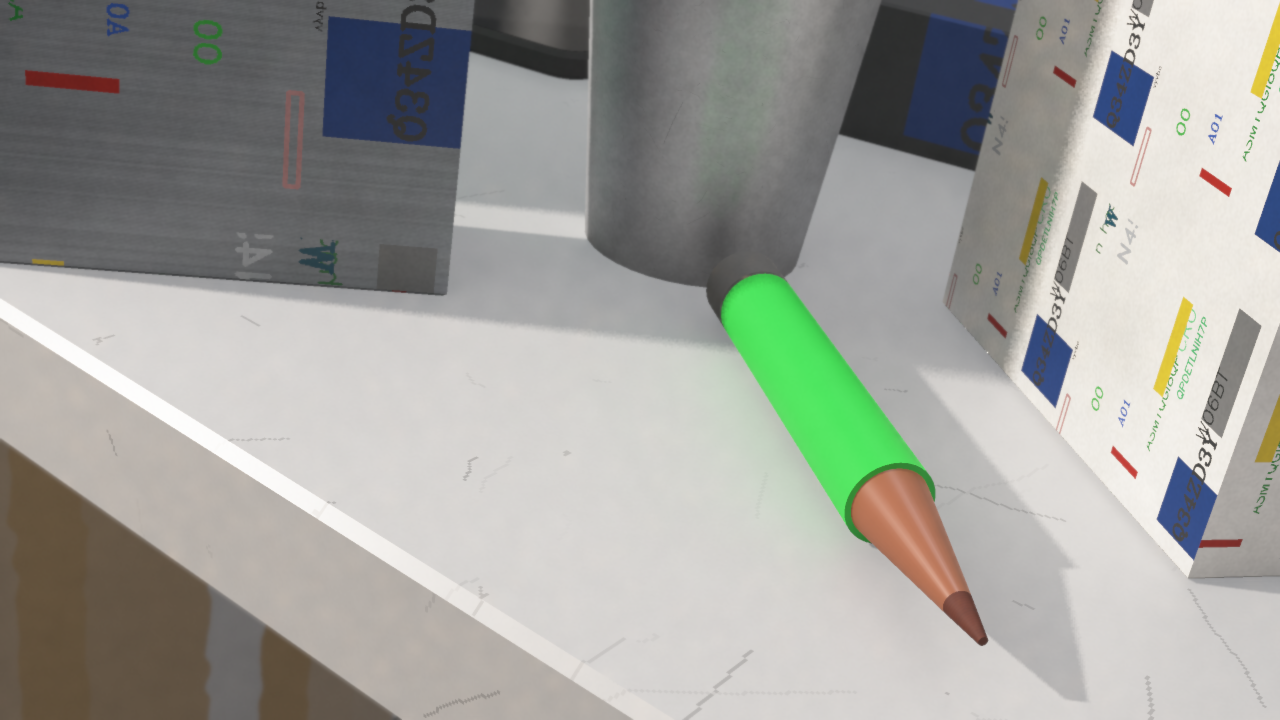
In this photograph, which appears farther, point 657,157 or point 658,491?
point 657,157

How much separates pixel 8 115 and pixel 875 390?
16.6 cm

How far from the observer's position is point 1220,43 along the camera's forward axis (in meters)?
0.249

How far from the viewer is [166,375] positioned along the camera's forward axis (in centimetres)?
26.9

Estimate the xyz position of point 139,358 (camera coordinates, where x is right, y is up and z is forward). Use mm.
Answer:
(-86, 0, 272)

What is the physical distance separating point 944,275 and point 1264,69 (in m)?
0.123

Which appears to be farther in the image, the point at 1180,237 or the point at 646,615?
the point at 1180,237

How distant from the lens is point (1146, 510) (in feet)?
0.875

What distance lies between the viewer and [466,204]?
354mm

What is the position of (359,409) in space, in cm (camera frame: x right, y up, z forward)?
(-4.7, -0.8, 26.7)

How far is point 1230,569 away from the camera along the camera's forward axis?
10.11 inches

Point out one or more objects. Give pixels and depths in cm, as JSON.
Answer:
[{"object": "marker", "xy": [840, 430], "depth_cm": 25.6}]

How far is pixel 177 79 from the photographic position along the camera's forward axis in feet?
0.931

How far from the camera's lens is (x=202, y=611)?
1236mm

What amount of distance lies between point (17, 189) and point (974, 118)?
9.52 inches

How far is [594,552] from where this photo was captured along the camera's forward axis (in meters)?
0.240

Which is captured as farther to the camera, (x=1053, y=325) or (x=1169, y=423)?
(x=1053, y=325)

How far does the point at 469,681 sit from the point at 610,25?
143 millimetres
